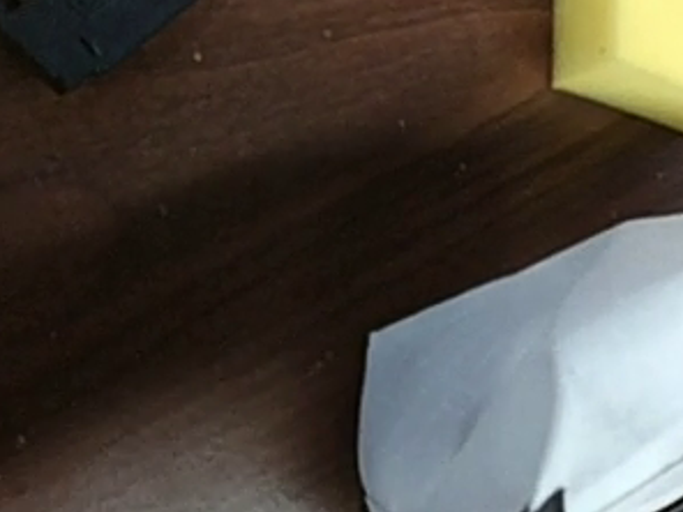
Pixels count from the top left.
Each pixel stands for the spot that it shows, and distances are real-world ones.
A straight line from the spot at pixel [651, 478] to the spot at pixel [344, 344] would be 9.4 cm long.
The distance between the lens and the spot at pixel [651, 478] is 11.7 cm.
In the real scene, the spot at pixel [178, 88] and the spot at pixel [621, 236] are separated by 10.9 cm, point to point.
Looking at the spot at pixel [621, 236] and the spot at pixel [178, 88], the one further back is the spot at pixel [178, 88].
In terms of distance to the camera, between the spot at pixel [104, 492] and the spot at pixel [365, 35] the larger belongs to the spot at pixel [365, 35].
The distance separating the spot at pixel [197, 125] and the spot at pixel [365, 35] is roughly 5.3 cm.
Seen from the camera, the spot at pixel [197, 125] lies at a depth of 18.5 cm.
